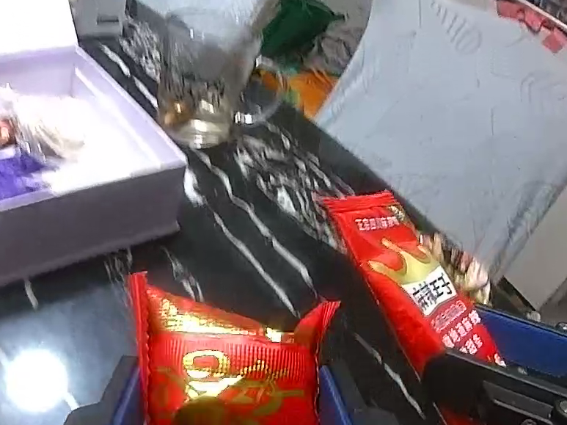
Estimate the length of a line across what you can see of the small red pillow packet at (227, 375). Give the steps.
Real span ≈ 4.4 cm
Edges: (140, 375), (317, 375)
Span in the image = 317 - 140 = 177 px
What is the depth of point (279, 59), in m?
2.15
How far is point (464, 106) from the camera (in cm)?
58.6
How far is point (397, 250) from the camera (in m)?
0.16
